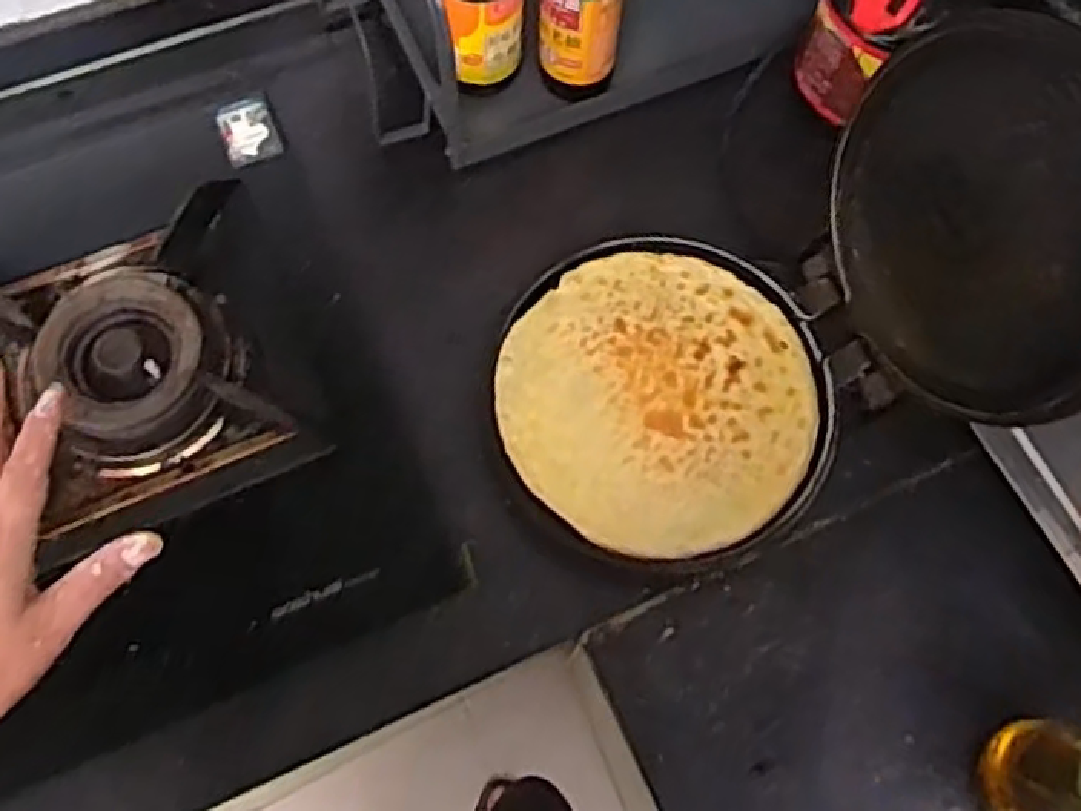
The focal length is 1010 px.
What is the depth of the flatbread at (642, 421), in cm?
72.0
